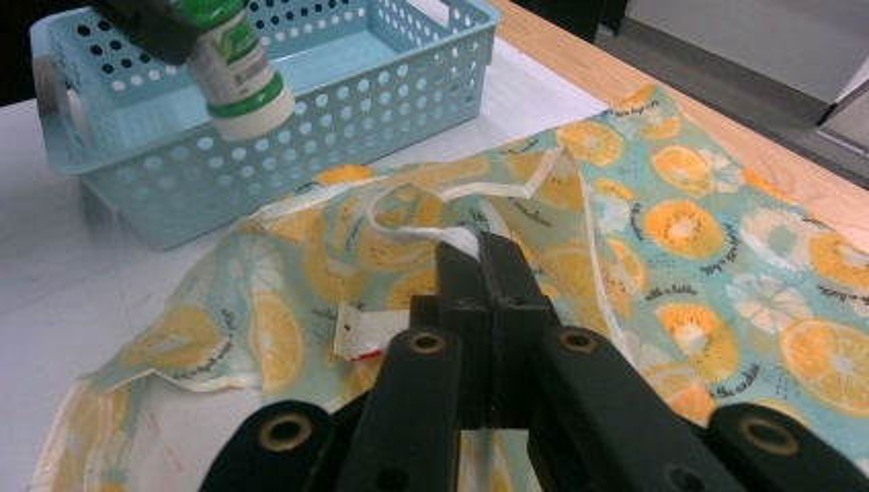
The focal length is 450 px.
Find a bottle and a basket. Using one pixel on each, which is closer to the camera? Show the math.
Bottle: pixel (249, 97), depth ≈ 19.7 cm
Basket: pixel (140, 156), depth ≈ 23.8 cm
Comparison: 19.7 < 23.8
Closer to the camera: bottle
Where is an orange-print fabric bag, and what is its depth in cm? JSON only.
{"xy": [683, 261], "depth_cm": 27.6}
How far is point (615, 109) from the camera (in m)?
0.37
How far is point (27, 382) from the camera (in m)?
0.24
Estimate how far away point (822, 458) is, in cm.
5.3
